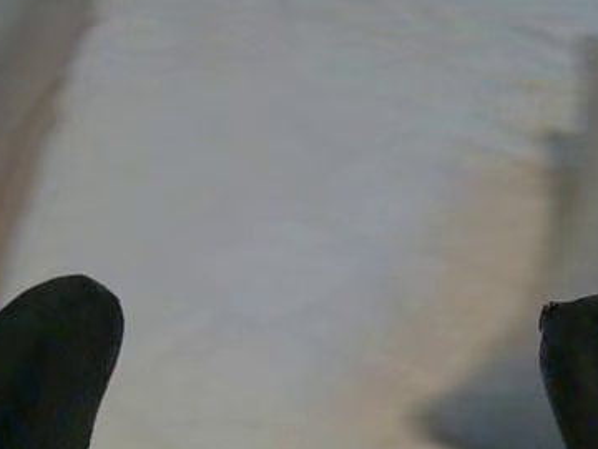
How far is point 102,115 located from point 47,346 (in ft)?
1.754

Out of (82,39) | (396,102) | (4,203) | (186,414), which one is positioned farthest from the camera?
(82,39)

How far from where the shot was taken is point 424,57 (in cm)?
69.0

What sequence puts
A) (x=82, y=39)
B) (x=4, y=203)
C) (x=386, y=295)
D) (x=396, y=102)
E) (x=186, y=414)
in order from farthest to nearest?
1. (x=82, y=39)
2. (x=396, y=102)
3. (x=4, y=203)
4. (x=386, y=295)
5. (x=186, y=414)

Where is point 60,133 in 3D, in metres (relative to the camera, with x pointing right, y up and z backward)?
(-0.195, 0.074, -0.553)

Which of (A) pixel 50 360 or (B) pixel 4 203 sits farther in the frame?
(B) pixel 4 203

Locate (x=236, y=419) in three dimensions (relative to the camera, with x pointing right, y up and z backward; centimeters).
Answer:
(-2.9, -9.1, -31.0)

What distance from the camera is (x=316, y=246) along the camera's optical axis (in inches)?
16.66

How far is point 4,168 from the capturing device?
485mm

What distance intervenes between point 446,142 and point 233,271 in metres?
0.226

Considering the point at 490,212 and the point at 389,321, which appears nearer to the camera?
the point at 389,321

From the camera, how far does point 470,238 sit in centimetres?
43.2

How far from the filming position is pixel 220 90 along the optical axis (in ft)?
2.038

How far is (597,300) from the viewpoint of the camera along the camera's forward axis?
93mm

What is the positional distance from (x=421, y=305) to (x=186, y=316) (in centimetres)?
13.0

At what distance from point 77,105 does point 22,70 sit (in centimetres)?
5.3

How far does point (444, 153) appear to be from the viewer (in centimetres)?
52.4

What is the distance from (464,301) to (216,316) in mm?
139

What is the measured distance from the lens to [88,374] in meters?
0.086

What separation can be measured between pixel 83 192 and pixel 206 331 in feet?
0.586

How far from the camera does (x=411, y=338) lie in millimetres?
356

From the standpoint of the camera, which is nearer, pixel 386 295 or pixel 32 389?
pixel 32 389

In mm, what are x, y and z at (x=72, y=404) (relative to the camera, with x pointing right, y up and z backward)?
(-28, -22, -80)
